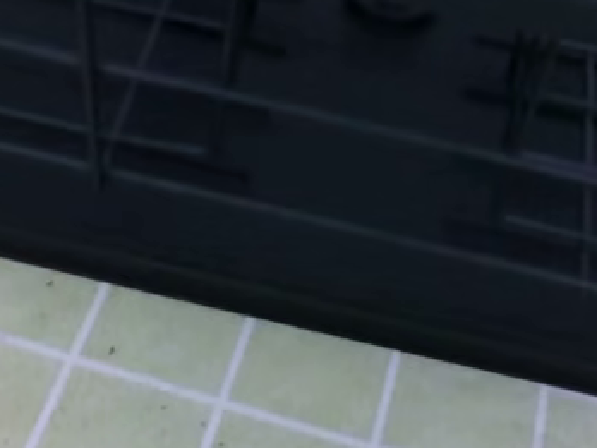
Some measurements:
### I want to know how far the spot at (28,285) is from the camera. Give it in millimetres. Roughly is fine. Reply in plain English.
The picture puts the spot at (28,285) at a depth of 339 mm.

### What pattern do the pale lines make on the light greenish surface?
They form a grid of squares, like tiles.

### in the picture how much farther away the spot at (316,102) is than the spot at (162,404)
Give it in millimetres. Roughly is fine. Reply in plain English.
The extra depth of the spot at (316,102) over the spot at (162,404) is 68 mm.

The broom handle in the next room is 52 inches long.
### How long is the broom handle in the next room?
The broom handle is 52 inches long.

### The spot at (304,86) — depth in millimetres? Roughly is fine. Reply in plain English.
Seen from the camera, the spot at (304,86) lies at a depth of 393 mm.

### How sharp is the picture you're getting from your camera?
It's rather soft and blurry, especially in the dark area.

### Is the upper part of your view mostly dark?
Yes, it's nearly black.

